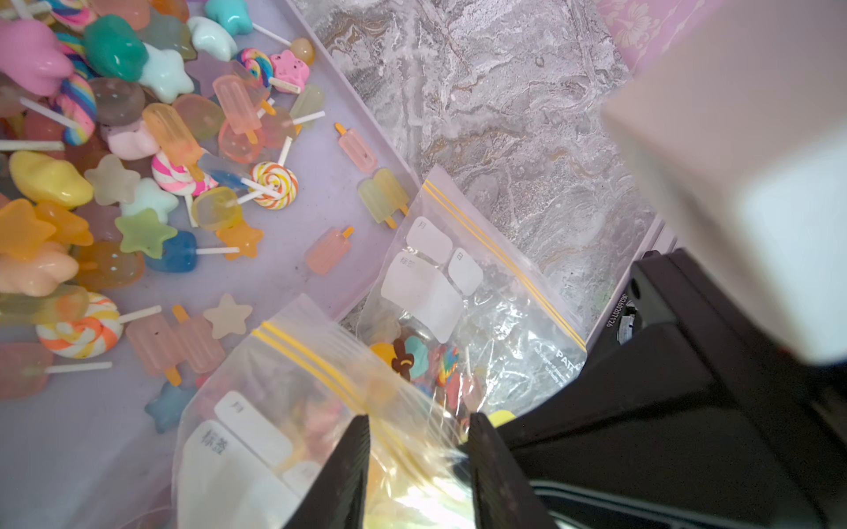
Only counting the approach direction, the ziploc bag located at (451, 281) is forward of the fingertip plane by 93 mm.
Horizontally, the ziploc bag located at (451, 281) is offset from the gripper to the right.
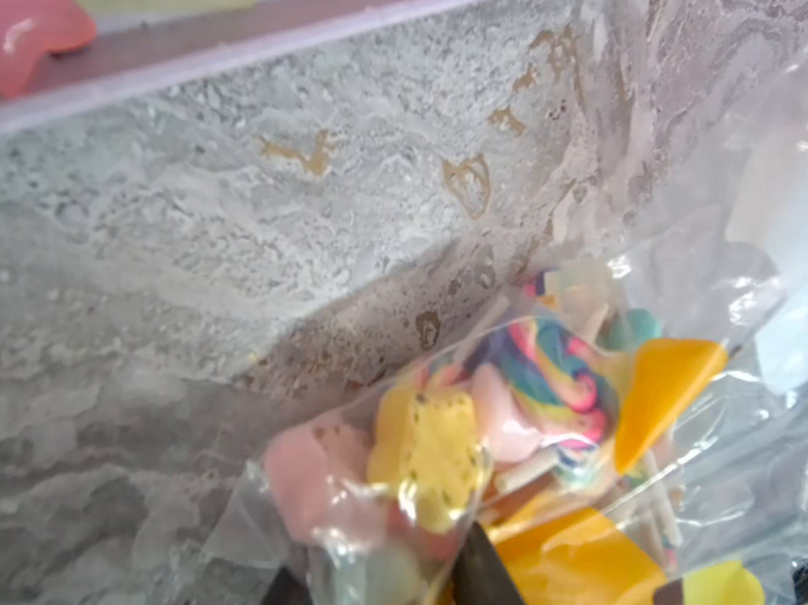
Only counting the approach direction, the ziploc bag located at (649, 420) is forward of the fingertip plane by 9 mm.
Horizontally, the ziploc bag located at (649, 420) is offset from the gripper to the right.
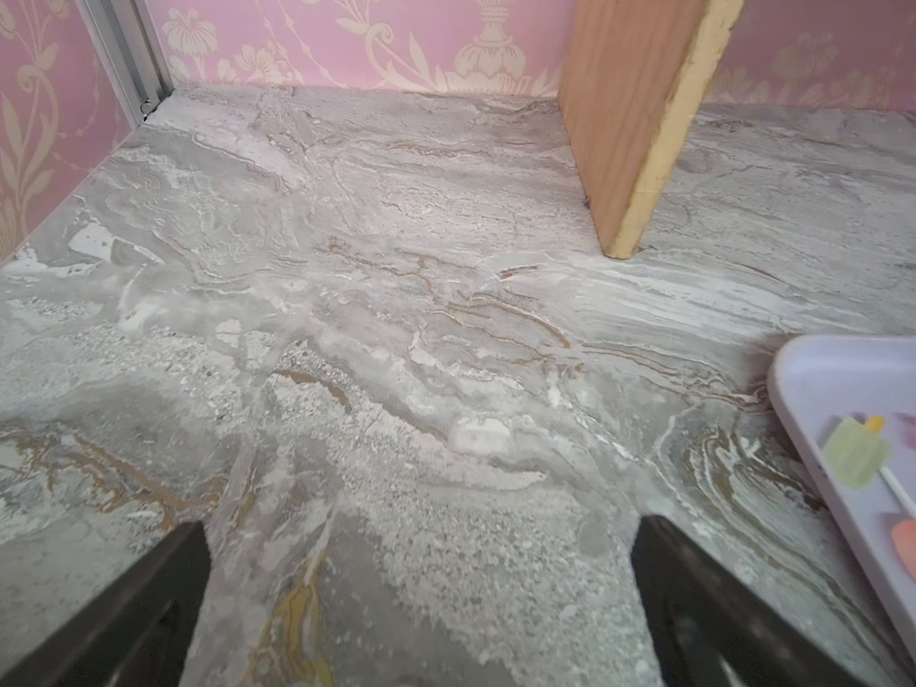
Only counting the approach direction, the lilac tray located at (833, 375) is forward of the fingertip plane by 93 mm.
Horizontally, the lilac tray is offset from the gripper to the right.
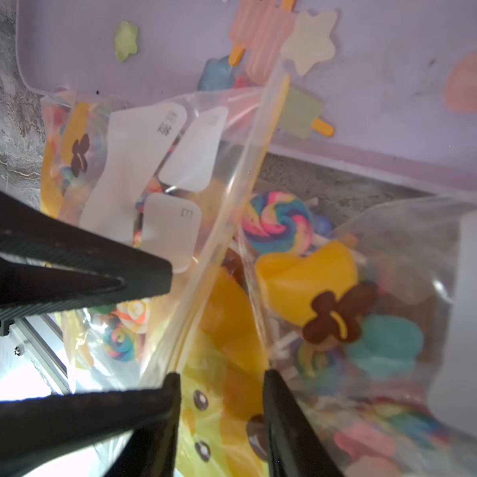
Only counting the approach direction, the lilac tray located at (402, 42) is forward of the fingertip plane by 48 mm.
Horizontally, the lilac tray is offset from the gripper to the right.
